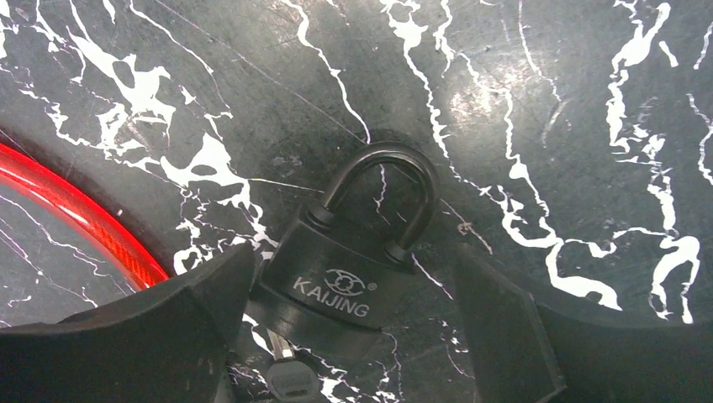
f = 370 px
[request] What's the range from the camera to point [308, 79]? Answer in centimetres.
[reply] 13.1
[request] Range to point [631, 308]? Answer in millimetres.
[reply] 179
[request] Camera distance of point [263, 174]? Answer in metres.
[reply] 0.146
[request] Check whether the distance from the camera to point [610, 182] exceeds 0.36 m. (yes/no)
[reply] no
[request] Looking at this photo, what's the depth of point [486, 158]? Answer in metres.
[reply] 0.145
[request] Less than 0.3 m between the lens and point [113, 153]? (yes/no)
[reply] yes
